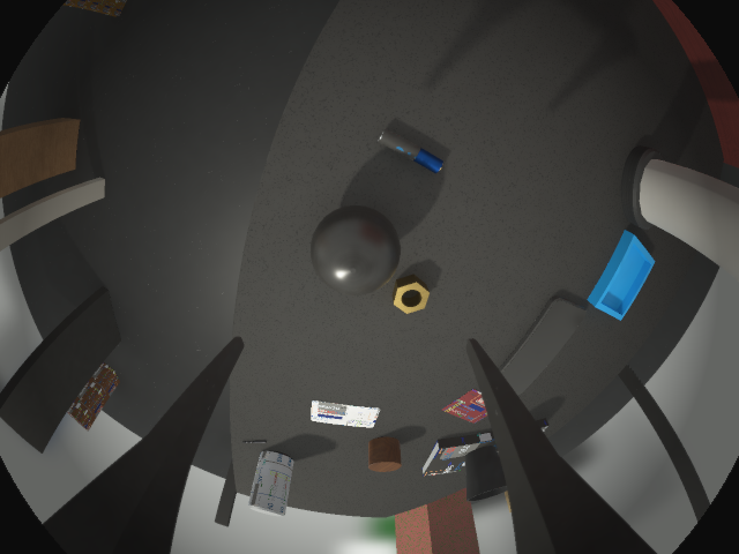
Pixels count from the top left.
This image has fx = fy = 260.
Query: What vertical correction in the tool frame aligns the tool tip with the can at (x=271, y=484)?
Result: 0.388 metres down
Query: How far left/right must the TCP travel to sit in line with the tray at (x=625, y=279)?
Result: 0.321 metres right
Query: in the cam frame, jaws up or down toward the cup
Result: down
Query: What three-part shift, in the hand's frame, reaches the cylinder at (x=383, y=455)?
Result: 0.026 metres right, 0.298 metres down, 0.083 metres forward
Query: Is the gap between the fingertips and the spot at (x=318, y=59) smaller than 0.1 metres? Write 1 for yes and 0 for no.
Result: 0
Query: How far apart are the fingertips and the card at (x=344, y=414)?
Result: 0.255 metres
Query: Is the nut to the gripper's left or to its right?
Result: right
